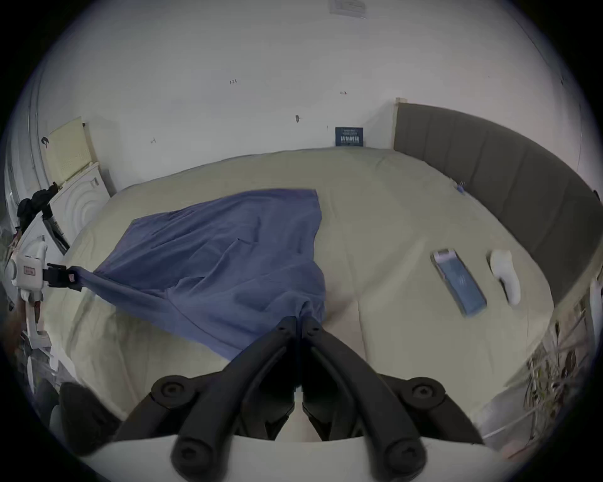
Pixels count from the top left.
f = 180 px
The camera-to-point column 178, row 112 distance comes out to 727 mm.
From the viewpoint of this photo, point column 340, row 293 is 251 mm away.
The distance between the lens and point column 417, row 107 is 584 mm.
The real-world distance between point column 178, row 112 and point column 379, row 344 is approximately 1361 mm.
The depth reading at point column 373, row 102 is 797 mm.
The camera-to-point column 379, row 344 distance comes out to 190 mm.
